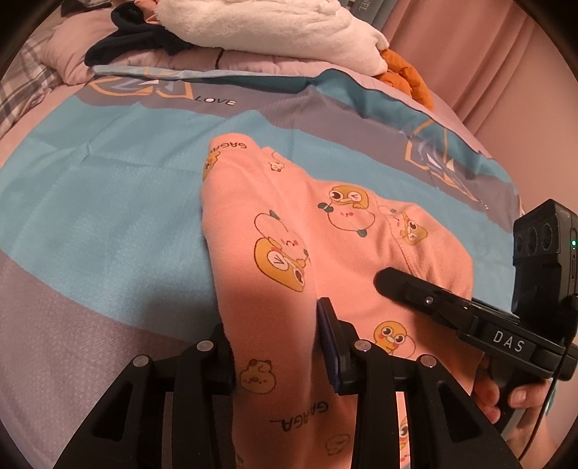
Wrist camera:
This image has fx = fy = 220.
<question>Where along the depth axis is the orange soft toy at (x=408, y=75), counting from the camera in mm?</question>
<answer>424mm.</answer>
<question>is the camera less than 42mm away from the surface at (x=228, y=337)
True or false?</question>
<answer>False.</answer>
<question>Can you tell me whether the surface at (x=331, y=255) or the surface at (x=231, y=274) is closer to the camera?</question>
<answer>The surface at (x=231, y=274).</answer>
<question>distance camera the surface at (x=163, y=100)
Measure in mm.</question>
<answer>229mm.</answer>
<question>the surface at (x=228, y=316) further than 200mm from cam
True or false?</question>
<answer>False.</answer>
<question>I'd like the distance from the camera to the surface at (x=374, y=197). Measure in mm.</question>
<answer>167mm.</answer>
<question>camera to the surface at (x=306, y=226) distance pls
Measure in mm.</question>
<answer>140mm.</answer>
